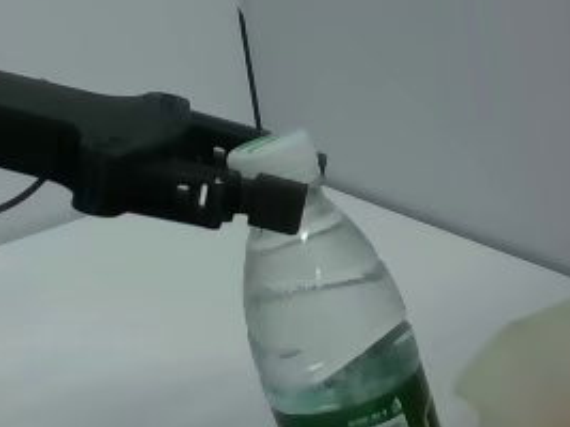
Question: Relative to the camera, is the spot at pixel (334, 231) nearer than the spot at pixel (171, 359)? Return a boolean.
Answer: True

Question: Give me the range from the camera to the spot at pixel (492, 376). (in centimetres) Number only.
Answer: 56

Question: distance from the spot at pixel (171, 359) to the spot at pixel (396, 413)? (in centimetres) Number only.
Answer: 29

